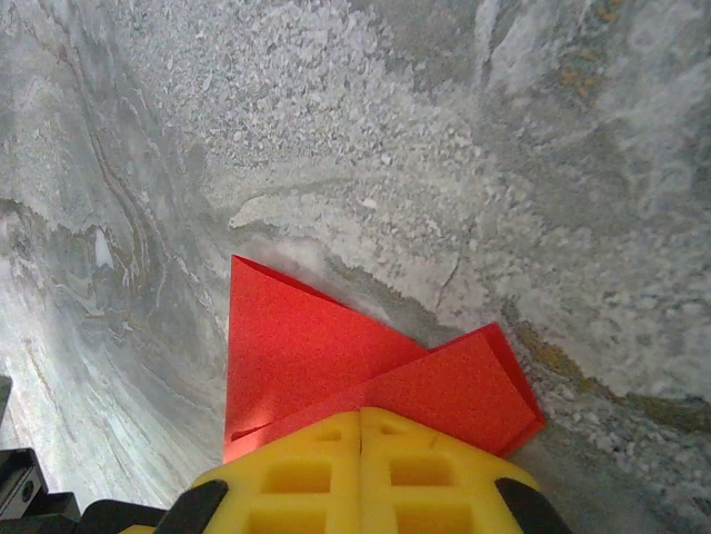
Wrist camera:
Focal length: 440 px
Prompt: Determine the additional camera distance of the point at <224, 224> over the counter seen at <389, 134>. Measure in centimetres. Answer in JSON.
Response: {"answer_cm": 4.3}

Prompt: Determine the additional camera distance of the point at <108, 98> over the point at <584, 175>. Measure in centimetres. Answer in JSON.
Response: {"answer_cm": 10.9}

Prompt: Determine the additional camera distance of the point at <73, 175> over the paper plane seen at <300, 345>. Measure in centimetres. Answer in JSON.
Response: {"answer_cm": 10.6}

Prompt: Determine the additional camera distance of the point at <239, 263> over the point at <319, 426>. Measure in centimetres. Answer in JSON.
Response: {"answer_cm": 3.4}

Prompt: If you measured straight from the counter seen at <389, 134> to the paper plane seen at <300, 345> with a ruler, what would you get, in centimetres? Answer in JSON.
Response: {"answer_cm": 5.3}

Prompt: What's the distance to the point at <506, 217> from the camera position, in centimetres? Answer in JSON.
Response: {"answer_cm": 6.9}

